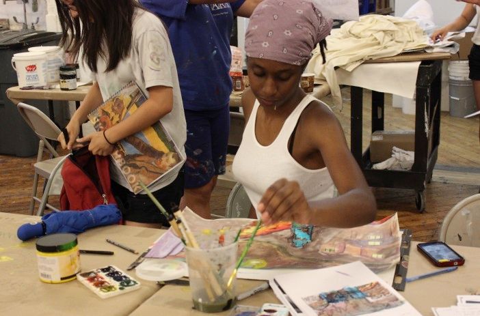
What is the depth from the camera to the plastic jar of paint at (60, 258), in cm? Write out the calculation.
Edge pixels: (57, 233), (57, 283)
True size parallel to the image plane ≈ 13.7 cm
Size in pixels = 283 - 233 = 50 px
Focal length ≈ 1130 px
Distance = focal length * true size / size in pixels = 1130 * 13.7 / 50 = 309.6 cm
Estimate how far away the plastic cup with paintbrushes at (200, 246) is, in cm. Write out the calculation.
Edge pixels: (145, 185), (200, 310)
True size parallel to the image plane ≈ 35.9 cm
Size in pixels = sqrt((200 - 145)^2 + (310 - 185)^2) = 137 px
Distance = focal length * true size / size in pixels = 1130 * 35.9 / 137 = 296.1 cm
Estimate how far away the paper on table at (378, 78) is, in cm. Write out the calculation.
Edge pixels: (335, 72), (416, 85)
True size parallel to the image plane ≈ 36.6 cm
Size in pixels = sqrt((416 - 335)^2 + (85 - 72)^2) = 82 px
Distance = focal length * true size / size in pixels = 1130 * 36.6 / 82 = 504.4 cm
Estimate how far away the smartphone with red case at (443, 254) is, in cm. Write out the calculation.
Edge pixels: (417, 245), (464, 263)
True size parallel to the image plane ≈ 14.1 cm
Size in pixels = sqrt((464 - 417)^2 + (263 - 245)^2) = 50 px
Distance = focal length * true size / size in pixels = 1130 * 14.1 / 50 = 318.7 cm
